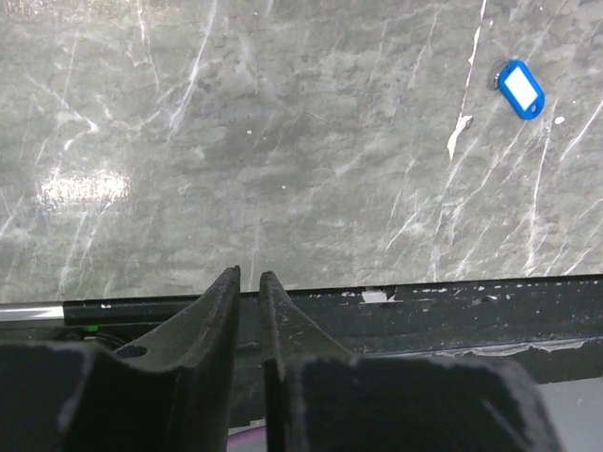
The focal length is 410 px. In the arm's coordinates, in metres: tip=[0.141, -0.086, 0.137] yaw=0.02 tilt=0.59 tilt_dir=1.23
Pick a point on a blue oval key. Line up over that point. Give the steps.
Blue oval key: at (521, 89)
Going straight down, the gripper lands at: (213, 189)
Gap right in the picture ≈ 0.216 m
Gap up in the picture ≈ 0.065 m
Picture right, in the arm's axes = (cos(yaw), sin(yaw)) = (cos(0.02), sin(0.02)) = (1.000, 0.020)
Picture up, in the arm's axes = (-sin(yaw), cos(yaw)) = (-0.020, 1.000)
Move = gap right × picture right + gap up × picture up = 0.216 × (1.000, 0.020) + 0.065 × (-0.020, 1.000) = (0.215, 0.069) m
Target = tip + move = (0.141, -0.086) + (0.215, 0.069) = (0.356, -0.017) m
Length of the move = √(0.215² + 0.069²) = 0.226 m
Lined up already (within 0.02 m)? 0.226 ≥ 0.02, so no
